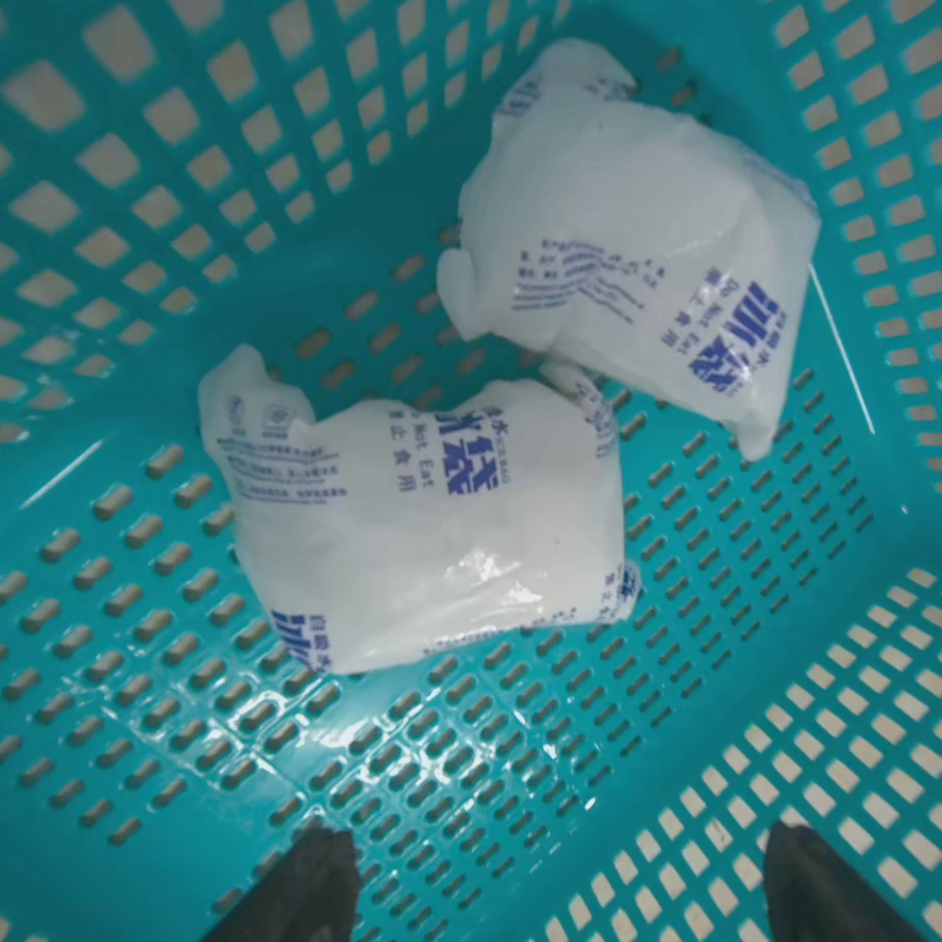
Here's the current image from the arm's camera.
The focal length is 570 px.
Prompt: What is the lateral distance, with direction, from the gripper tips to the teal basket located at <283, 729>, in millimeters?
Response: 75 mm left

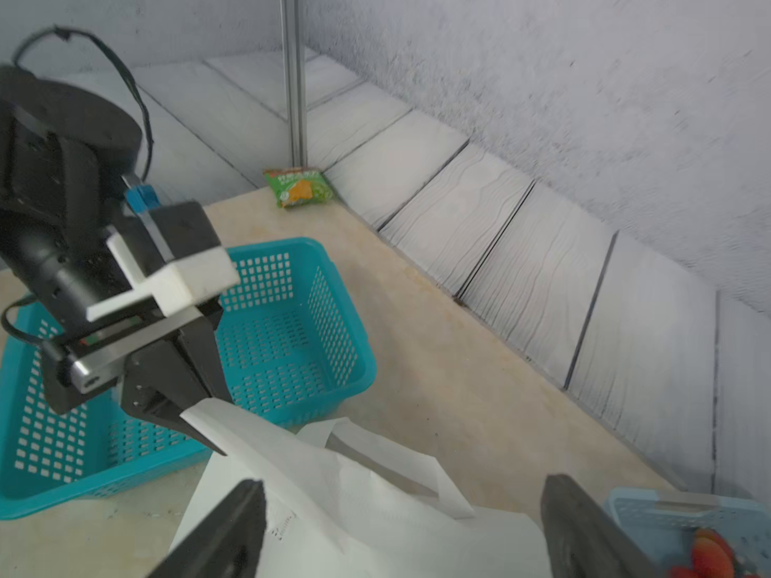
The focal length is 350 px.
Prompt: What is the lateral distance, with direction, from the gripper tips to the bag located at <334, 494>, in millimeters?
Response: 39 mm left

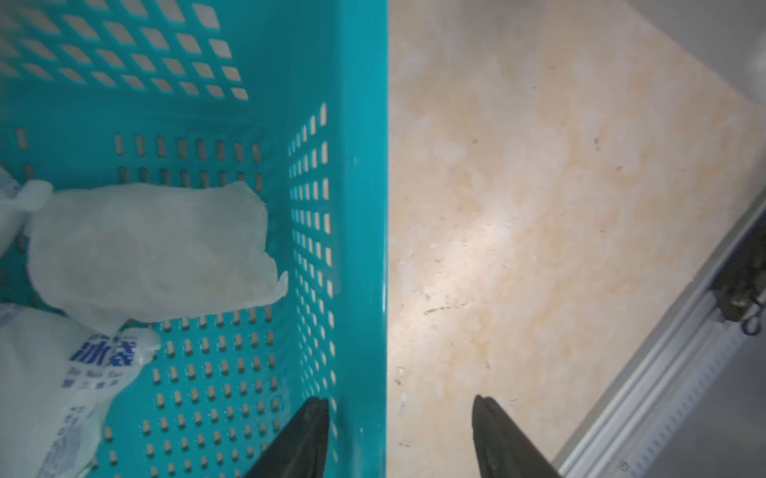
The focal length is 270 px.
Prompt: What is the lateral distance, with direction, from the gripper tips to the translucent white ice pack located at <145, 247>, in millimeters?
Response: 109 mm left

